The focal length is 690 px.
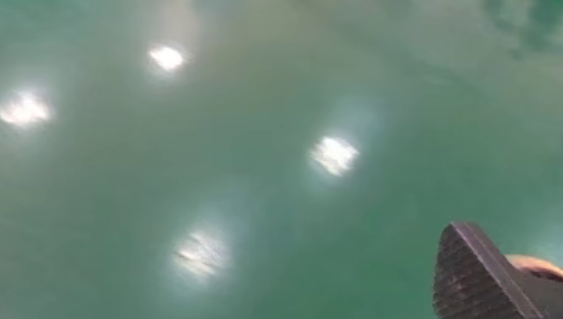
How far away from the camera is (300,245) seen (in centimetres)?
180.0

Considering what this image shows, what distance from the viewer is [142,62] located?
2329 millimetres

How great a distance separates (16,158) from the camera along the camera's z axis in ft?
5.756

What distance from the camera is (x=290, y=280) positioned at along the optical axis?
1.688 meters

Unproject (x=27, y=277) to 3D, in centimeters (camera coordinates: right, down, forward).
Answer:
(-56.0, 25.9, 144.1)

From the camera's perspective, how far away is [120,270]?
1.543 meters

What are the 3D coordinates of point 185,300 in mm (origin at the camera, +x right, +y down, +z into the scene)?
(-220, 320, 1531)

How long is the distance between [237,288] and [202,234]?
7.31 inches

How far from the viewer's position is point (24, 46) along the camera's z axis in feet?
7.256

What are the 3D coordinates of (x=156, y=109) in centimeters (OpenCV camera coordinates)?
(-39.1, -15.4, 211.8)

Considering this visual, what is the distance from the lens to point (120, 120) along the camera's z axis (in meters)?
2.024

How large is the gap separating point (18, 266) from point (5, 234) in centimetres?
10.7

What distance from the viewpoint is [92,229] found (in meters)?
1.623

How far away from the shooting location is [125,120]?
2.031 m
